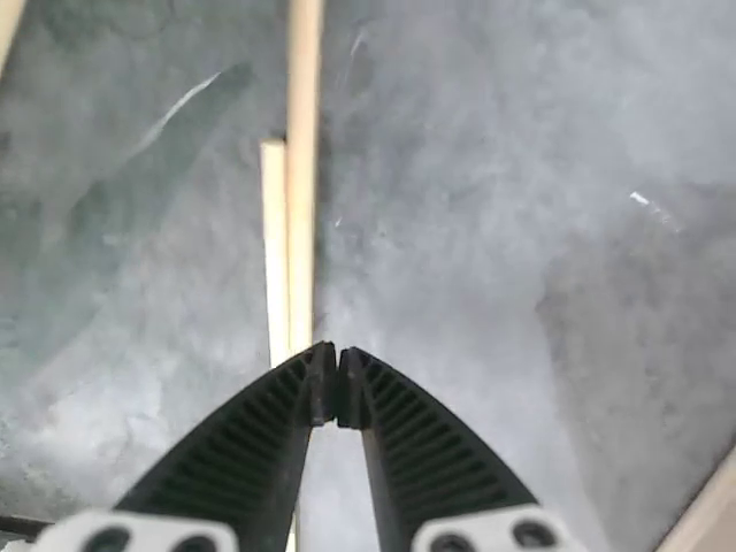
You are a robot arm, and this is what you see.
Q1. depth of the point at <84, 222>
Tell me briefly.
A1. The point at <84, 222> appears at a camera distance of 0.135 metres.

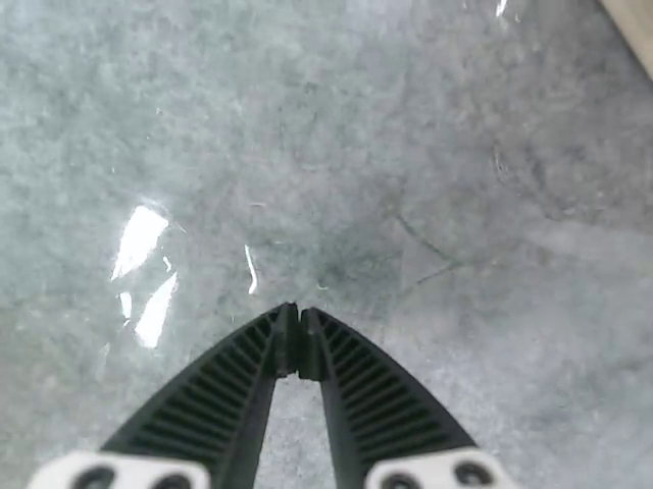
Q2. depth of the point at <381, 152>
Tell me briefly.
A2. The point at <381, 152> appears at a camera distance of 0.130 metres.

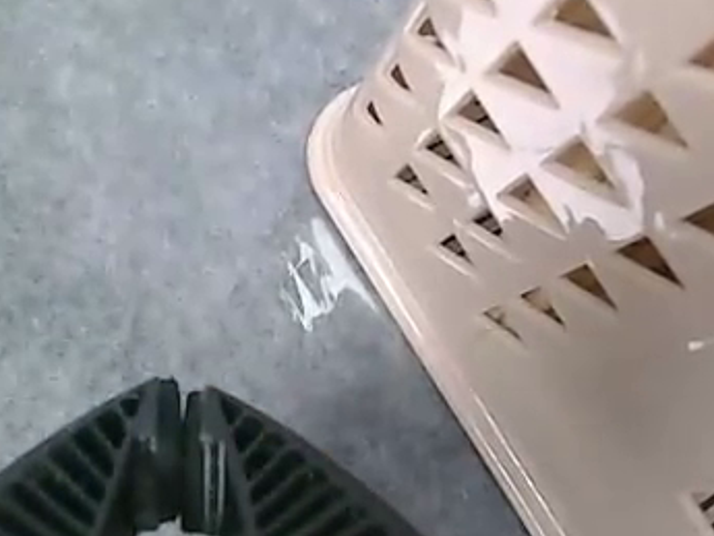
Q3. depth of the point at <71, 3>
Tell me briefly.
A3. The point at <71, 3> appears at a camera distance of 0.207 metres.

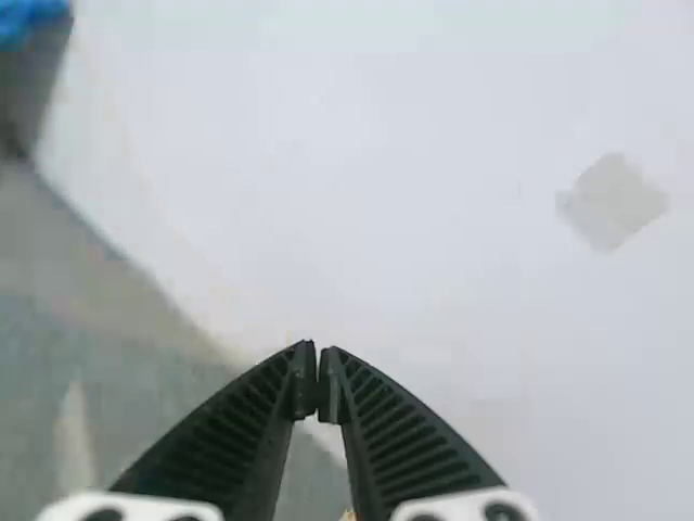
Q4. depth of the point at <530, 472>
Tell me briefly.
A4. The point at <530, 472> appears at a camera distance of 0.453 metres.

